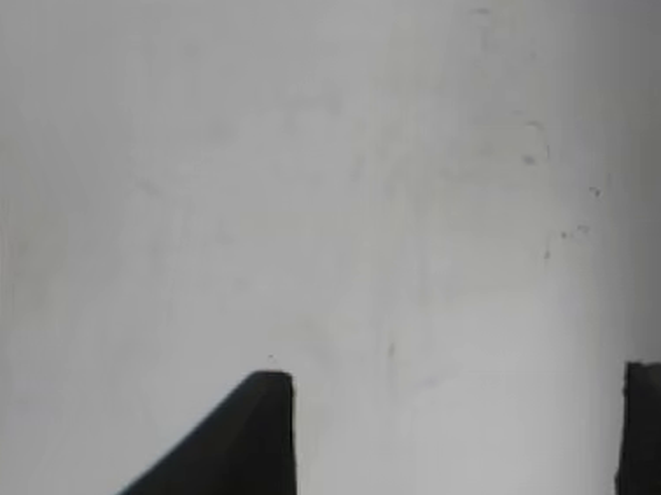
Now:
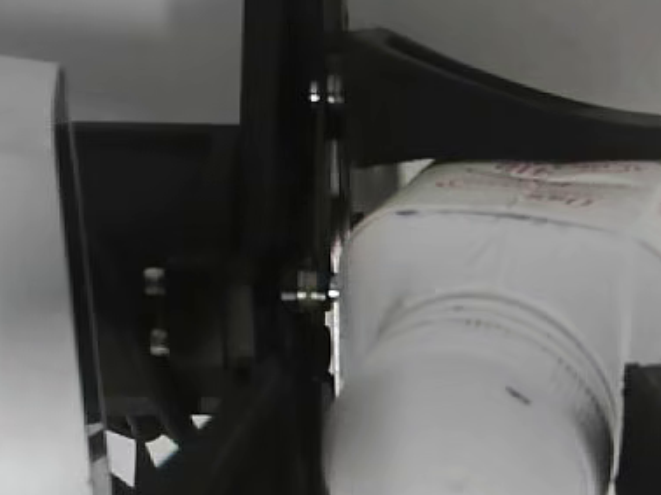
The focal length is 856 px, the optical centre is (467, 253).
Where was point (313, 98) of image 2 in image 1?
out of view
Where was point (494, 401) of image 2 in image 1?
out of view
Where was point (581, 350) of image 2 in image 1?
out of view
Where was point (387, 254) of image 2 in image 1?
out of view
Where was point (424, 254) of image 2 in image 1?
out of view
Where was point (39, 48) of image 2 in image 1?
out of view
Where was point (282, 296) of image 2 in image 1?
out of view
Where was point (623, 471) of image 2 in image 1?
on the gripper
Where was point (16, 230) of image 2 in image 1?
out of view
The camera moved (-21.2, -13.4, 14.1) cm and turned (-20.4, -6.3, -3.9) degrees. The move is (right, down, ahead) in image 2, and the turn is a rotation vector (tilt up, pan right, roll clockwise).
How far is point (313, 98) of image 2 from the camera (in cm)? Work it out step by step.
Match in image 1: out of view, so can't triangulate
Depth ~ 17.0 cm
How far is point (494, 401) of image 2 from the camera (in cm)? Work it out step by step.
Match in image 1: out of view, so can't triangulate
Depth ~ 10.9 cm
